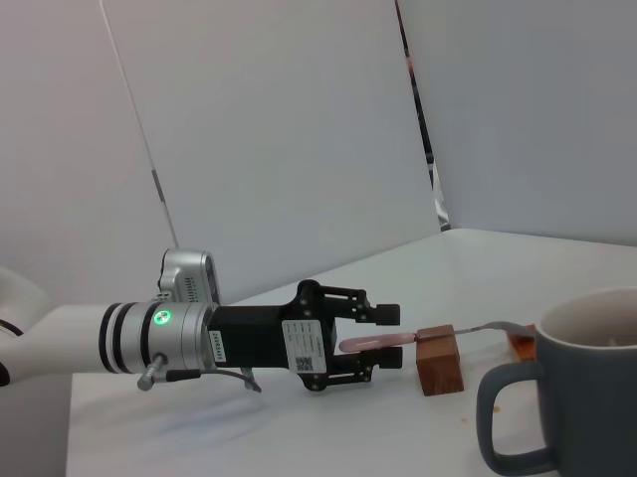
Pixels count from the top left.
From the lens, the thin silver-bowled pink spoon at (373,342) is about nineteen inches away.
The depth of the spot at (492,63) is thirty inches.
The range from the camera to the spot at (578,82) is twenty-six inches.
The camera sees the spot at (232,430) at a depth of nineteen inches.
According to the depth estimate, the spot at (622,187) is twenty-six inches from the camera.
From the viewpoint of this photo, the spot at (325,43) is thirty-four inches away.
